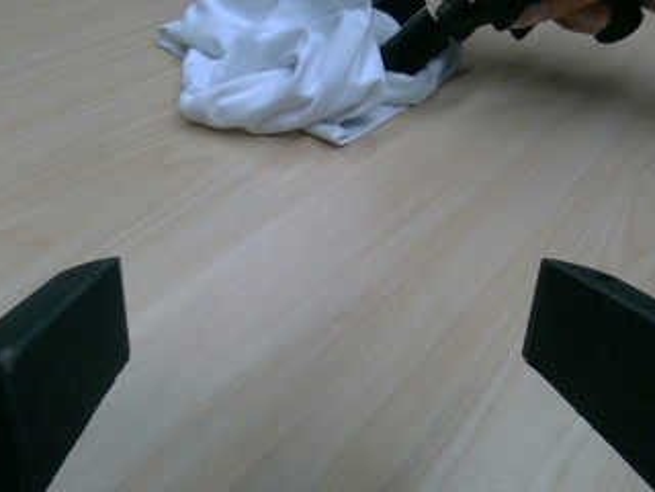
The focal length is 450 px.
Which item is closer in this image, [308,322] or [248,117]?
[308,322]

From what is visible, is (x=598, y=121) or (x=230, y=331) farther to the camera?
(x=598, y=121)

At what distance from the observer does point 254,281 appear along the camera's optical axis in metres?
0.172

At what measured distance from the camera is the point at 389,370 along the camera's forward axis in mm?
156

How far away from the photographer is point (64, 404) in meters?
0.068

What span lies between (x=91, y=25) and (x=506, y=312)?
0.301 metres

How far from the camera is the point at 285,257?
0.595ft

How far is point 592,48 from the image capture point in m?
0.332

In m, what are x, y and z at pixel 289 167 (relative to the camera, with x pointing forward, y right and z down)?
(0.216, -0.019, -0.038)

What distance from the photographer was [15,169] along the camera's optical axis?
0.193 meters

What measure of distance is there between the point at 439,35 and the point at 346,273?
141mm

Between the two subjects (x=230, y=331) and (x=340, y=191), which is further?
(x=340, y=191)

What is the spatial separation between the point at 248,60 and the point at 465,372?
0.179 metres

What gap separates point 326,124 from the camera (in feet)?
0.749

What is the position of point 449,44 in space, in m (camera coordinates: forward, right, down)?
(0.240, 0.064, -0.106)

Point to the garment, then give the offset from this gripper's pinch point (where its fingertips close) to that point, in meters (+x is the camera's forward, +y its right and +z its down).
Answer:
(293,66), offset (0.106, -0.016, -0.097)

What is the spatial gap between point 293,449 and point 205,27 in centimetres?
22.9

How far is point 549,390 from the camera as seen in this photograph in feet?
0.519
